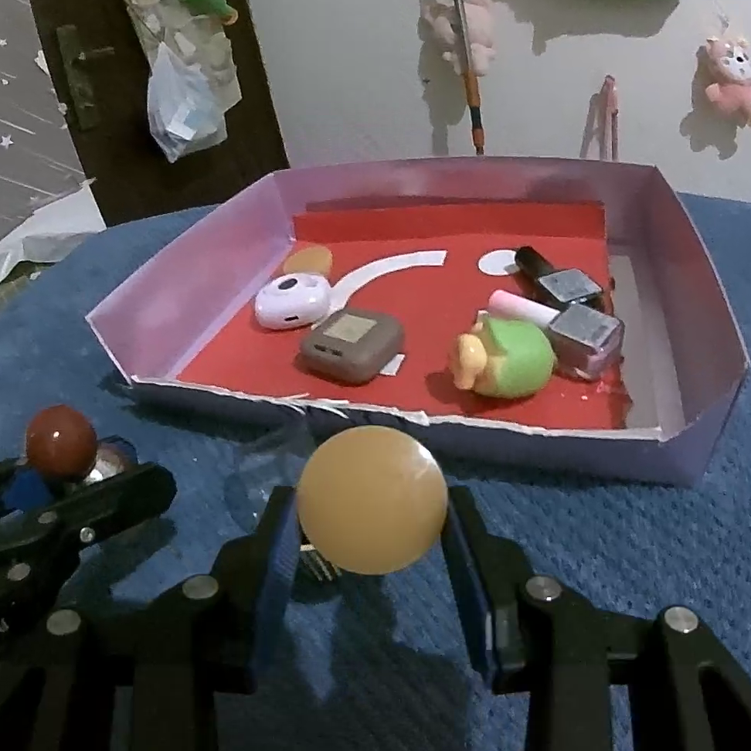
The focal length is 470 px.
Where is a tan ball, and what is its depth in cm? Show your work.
Pixel: (369, 493)
Edge pixels: (319, 447), (425, 553)
Apparent span = sqrt((425 - 319)**2 + (553 - 447)**2) = 150 px
Real span ~ 3.7 cm
Depth = focal length * real span / apparent span = 470 * 3.7 / 150 = 11.6 cm
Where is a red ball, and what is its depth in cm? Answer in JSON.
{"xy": [60, 441], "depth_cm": 12.6}
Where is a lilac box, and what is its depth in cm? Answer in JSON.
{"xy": [687, 361], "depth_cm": 19.4}
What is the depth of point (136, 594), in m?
0.178
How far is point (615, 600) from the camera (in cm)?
14.1
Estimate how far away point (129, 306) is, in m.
0.264
